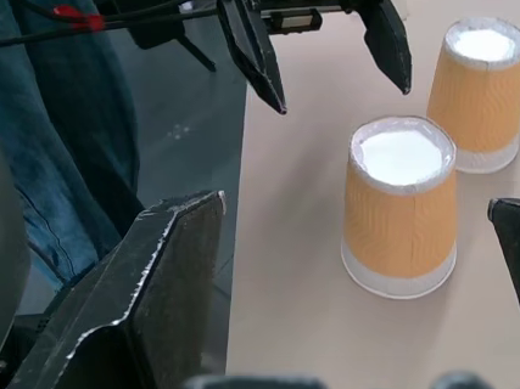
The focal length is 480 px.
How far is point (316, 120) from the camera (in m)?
0.393
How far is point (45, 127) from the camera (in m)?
0.689
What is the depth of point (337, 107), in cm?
40.4
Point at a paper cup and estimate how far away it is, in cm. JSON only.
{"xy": [400, 186], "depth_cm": 22.4}
